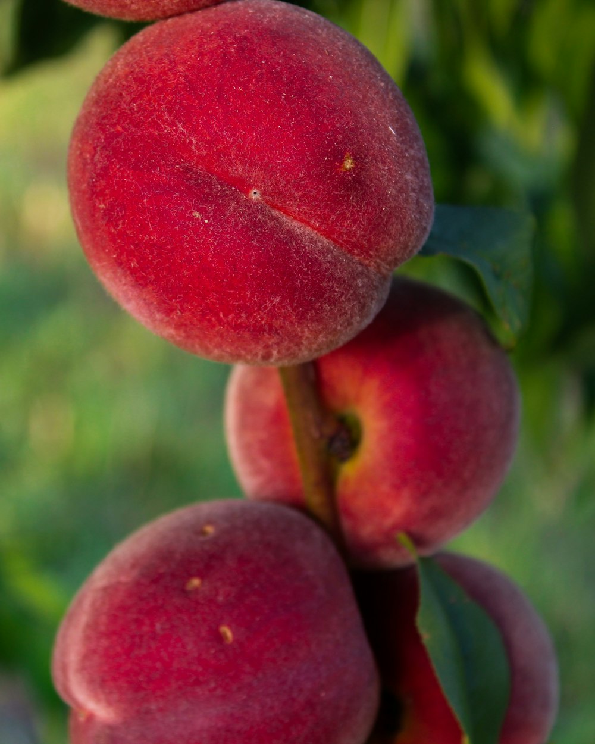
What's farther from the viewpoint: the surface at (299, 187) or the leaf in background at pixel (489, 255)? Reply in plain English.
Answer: It would be the leaf in background at pixel (489, 255).
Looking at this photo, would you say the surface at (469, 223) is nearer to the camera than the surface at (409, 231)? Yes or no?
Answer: no
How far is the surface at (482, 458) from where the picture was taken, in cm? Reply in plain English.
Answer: 33.1 centimetres, roughly.
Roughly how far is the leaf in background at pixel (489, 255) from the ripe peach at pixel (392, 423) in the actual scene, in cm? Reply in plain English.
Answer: Roughly 4.7 centimetres in a straight line.
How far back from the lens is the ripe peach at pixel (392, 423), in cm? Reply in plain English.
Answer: It's roughly 32.7 centimetres from the lens.
